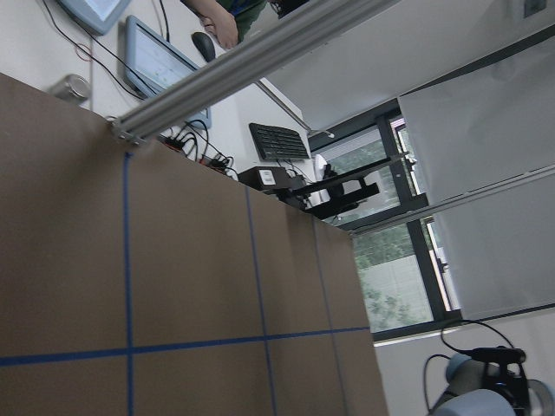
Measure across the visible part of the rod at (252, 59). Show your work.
True span ≈ 5.6 cm
Edge pixels: (244, 43), (262, 76)
Span in the image = √((262 − 244)² + (76 − 43)²) = 38 px
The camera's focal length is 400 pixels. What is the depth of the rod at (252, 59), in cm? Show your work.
Distance = focal length × true span / span in the image = 400 × 5.6 / 38 = 58.9 cm
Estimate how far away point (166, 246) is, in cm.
74.4
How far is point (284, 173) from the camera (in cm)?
140.8
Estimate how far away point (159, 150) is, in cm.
81.7
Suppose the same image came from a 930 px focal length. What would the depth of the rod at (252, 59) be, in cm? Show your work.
Distance = focal length × true span / span in the image = 930 × 5.6 / 38 = 137.1 cm
